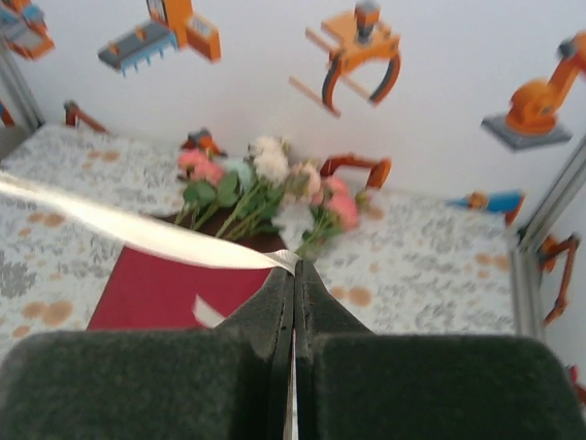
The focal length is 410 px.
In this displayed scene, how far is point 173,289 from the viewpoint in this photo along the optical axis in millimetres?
661

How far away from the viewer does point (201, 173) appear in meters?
0.825

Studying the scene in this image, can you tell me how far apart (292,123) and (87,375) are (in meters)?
0.836

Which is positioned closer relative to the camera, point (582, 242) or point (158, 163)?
point (582, 242)

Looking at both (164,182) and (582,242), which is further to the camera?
(164,182)

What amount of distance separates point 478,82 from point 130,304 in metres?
0.672

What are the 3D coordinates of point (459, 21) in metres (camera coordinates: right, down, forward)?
(0.257, -0.307, 0.611)

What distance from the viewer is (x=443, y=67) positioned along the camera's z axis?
2.190 ft

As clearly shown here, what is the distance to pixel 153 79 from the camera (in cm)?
86.4

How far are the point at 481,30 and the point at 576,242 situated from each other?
389 millimetres

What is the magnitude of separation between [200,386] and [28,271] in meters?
0.845

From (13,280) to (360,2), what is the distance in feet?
2.479

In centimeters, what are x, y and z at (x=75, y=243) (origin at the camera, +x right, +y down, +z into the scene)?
(-41.2, 4.4, 77.4)

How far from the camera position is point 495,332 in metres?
0.664

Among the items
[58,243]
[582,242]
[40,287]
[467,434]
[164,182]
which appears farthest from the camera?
[164,182]

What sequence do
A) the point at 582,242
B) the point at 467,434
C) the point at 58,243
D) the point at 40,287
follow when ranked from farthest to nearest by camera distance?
the point at 58,243, the point at 40,287, the point at 582,242, the point at 467,434

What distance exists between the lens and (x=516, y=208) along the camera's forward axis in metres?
0.821

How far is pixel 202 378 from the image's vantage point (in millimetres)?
33

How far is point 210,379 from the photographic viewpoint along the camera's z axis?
0.109 feet

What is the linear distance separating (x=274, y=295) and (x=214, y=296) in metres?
0.577

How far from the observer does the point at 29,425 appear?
31mm

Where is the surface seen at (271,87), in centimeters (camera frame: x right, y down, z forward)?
(-4.1, -26.1, 79.4)

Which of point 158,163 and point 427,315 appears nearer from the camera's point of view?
point 427,315
